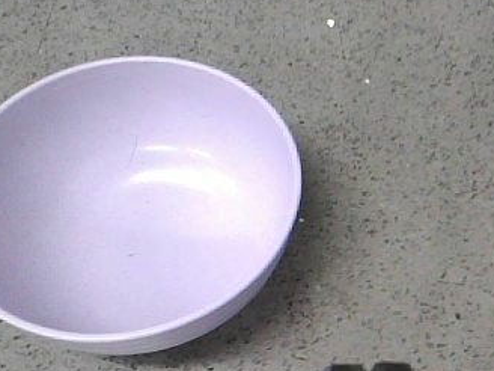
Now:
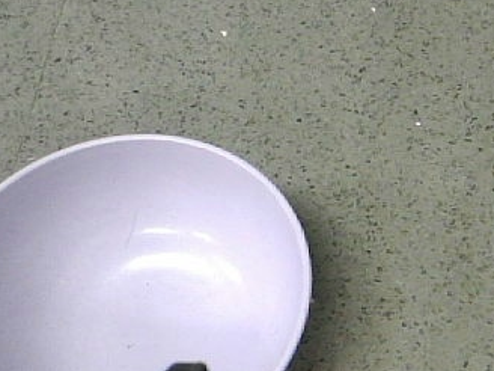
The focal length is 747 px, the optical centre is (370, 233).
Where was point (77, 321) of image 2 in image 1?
[83, 229]
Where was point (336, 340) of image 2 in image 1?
[324, 253]
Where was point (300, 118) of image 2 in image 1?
[291, 62]
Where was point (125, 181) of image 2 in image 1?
[130, 100]
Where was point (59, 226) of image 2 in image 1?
[67, 140]
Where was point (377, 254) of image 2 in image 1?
[362, 180]
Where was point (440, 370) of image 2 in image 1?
[420, 280]
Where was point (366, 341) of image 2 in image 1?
[351, 255]
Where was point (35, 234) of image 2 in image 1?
[45, 145]
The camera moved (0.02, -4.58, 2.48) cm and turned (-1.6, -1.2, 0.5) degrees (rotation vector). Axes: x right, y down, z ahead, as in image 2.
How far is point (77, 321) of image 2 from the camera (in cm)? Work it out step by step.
Match in image 1: (83, 229)
Lens distortion: small
With the camera's turn undone = (83, 229) rotated by (1.6, 1.2, -0.5) degrees = (101, 211)
Shift in y = 211 − 321 = -110 px
Pixels from centre = 211 − 233 = -22 px
Depth = (focal length × move down − pixels from centre × move ahead) / shift = (747 × (-4.58) − (-22) × 2.48) / (-110) = (-3421.26 − (-54.56)) / (-110) = -3366.7 / (-110) = 30.6 cm
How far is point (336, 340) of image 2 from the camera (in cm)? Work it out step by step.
Match in image 1: (324, 253)
Lens distortion: small
With the camera's turn undone = (324, 253) rotated by (1.6, 1.2, -0.5) degrees = (340, 232)
Shift in y = 232 − 340 = -108 px
Pixels from centre = 232 − 233 = -1 px
Depth = (focal length × move down − pixels from centre × move ahead) / shift = (747 × (-4.58) − (-1) × 2.48) / (-108) = (-3421.26 − (-2.48)) / (-108) = -3418.78 / (-108) = 31.7 cm
